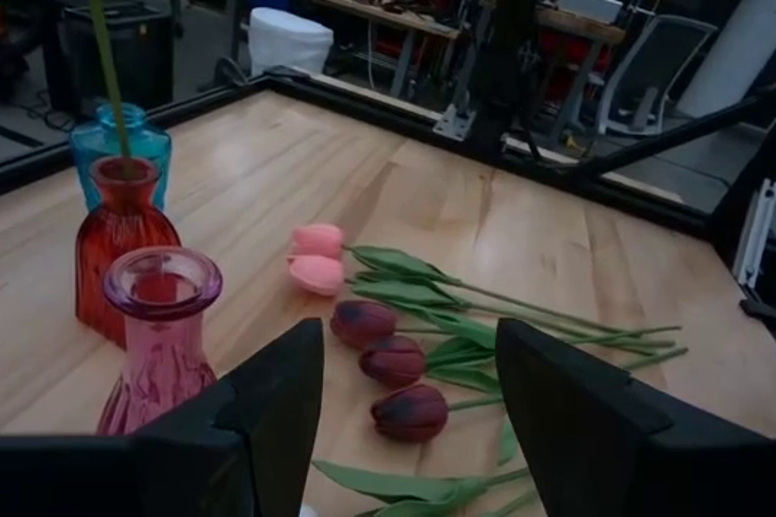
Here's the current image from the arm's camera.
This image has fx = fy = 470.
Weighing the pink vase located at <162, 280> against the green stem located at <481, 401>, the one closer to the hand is the pink vase.
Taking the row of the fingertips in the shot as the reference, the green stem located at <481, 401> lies below it.
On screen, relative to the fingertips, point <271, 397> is lower.
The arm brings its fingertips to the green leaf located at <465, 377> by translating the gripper 5.9cm right, 14.4cm down and 20.0cm forward.
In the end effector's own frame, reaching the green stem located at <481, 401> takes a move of 6.7cm right, 14.9cm down and 17.8cm forward.
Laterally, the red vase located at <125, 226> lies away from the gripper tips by 15.2cm left.
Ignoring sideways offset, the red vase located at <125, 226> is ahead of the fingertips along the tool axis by 16.2cm.
